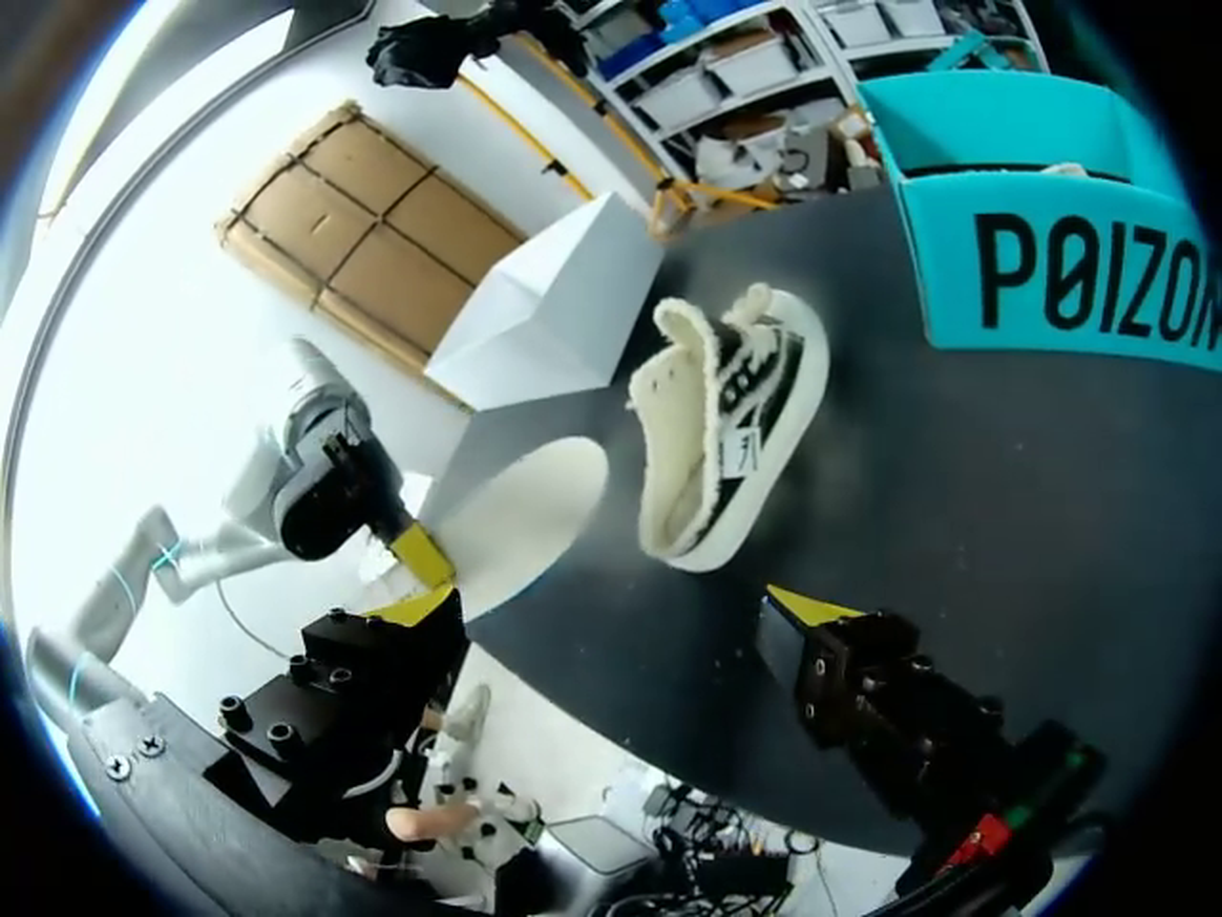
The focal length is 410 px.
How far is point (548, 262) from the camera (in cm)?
73.4
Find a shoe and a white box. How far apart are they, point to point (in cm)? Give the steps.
Shoe: at (728, 400), depth ~ 26.0 cm
White box: at (545, 323), depth ~ 44.7 cm
Difference in the image plane ~ 19.3 cm
Depth difference = 44.7 - 26.0 = 18.7 cm
Total distance = sqrt(difference in the image plane**2 + depth difference**2) = sqrt(19.3**2 + 18.7**2) = 26.9 cm
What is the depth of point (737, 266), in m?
0.473
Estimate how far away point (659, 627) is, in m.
0.306
